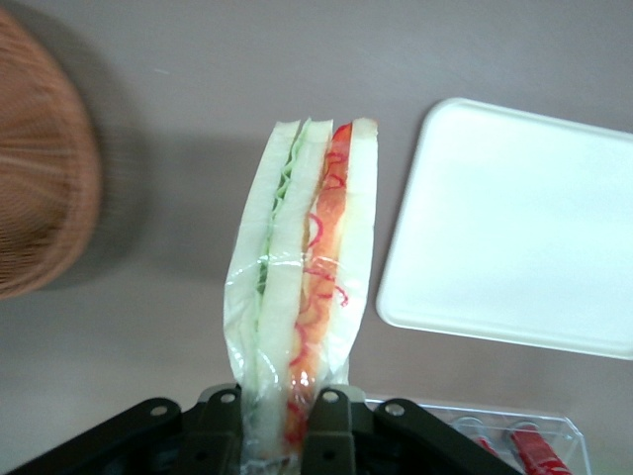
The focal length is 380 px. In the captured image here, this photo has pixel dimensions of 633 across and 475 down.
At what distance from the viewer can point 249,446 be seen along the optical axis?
11.6cm

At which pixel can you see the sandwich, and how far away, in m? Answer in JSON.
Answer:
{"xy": [305, 277], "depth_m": 0.133}

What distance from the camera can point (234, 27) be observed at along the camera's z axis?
0.359 m

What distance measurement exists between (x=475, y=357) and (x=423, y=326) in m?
0.089

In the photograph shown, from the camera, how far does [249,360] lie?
0.402ft

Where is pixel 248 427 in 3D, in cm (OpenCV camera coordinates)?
(-2.2, 5.7, 11.9)

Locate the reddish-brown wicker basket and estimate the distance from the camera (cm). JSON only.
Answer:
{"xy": [41, 179], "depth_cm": 39.0}

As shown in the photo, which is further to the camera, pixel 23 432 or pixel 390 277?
pixel 23 432

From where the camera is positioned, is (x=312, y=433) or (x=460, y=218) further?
(x=460, y=218)

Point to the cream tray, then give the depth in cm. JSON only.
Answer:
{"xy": [523, 227], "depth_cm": 43.8}

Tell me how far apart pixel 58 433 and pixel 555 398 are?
682 mm

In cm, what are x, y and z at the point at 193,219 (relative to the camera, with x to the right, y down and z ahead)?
(-13.9, -2.6, 42.3)

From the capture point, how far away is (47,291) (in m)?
0.447

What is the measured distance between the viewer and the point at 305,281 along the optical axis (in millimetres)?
132

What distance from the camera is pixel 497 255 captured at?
44.9cm

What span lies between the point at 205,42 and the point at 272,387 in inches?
13.86

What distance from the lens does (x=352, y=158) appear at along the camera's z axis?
0.165 m

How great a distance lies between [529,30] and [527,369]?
405 mm

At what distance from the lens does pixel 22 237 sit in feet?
1.331

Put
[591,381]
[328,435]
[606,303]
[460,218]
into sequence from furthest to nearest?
1. [591,381]
2. [606,303]
3. [460,218]
4. [328,435]
